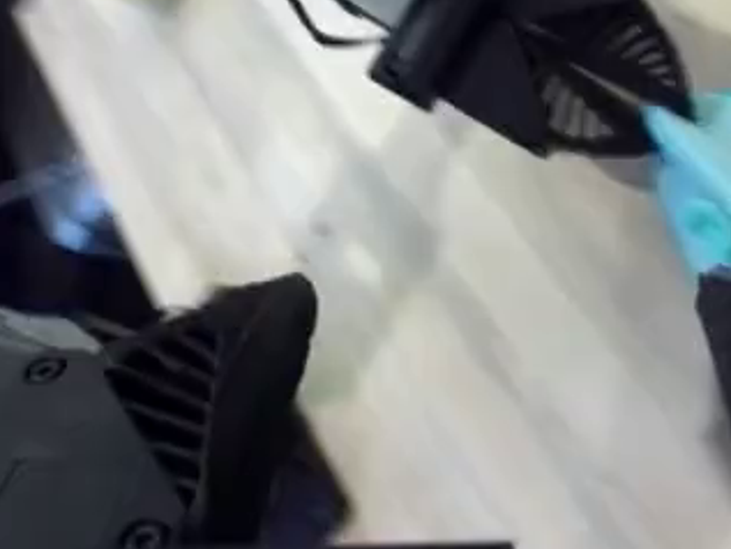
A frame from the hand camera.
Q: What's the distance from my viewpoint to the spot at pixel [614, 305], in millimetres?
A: 436 millimetres.
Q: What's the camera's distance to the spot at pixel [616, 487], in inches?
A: 16.8 inches.
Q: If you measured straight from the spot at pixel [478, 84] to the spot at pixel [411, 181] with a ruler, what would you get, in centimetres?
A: 19.0 centimetres.
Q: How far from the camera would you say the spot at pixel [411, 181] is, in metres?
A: 0.537 metres.
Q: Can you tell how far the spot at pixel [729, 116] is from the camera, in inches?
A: 14.1 inches.
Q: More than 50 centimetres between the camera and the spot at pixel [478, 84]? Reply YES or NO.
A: NO.
